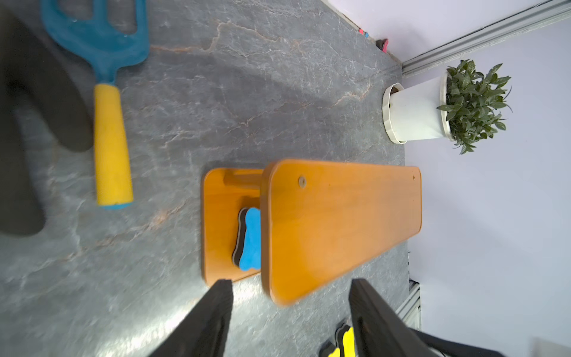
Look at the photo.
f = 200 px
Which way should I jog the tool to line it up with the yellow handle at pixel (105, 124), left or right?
Going by the photo, left.
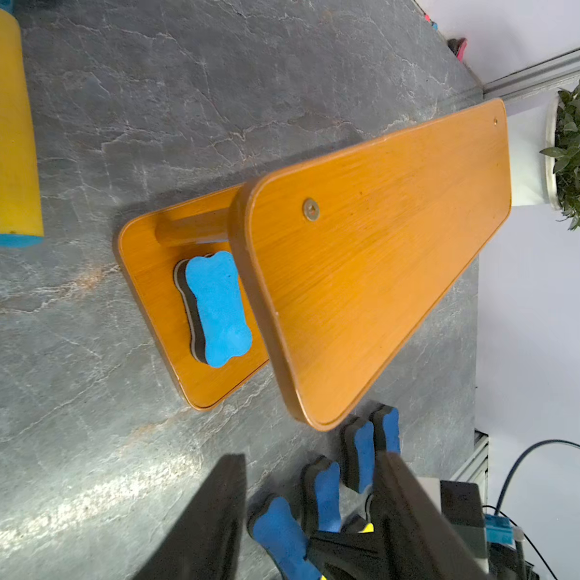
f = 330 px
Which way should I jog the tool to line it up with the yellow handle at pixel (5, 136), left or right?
Going by the photo, left.
